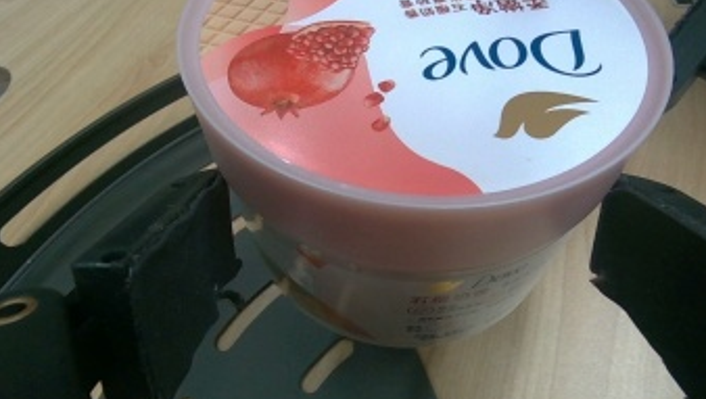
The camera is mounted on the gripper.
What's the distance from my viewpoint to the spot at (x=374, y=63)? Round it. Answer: 3 inches
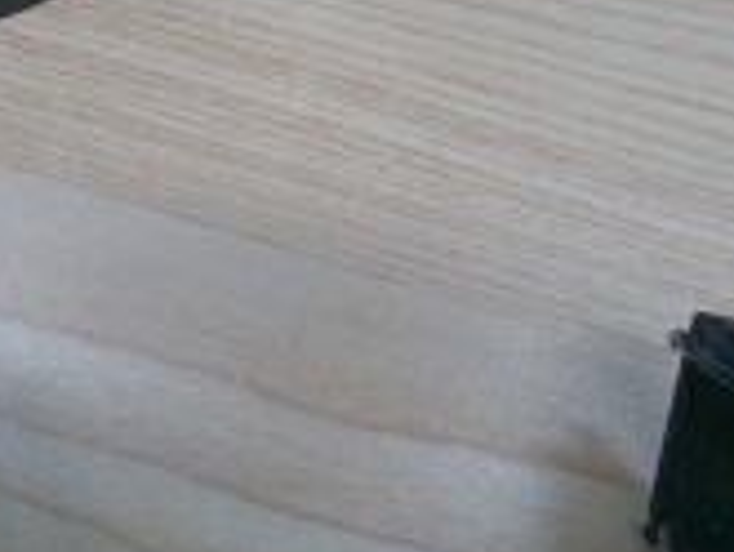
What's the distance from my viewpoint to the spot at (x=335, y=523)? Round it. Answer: 4 inches
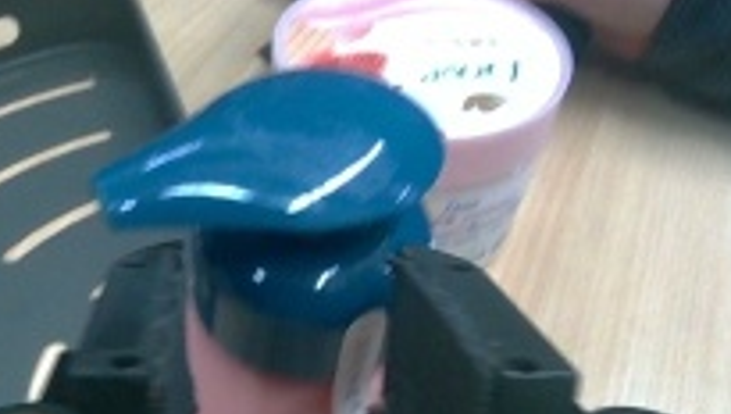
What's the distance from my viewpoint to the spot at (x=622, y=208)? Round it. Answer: 13 inches
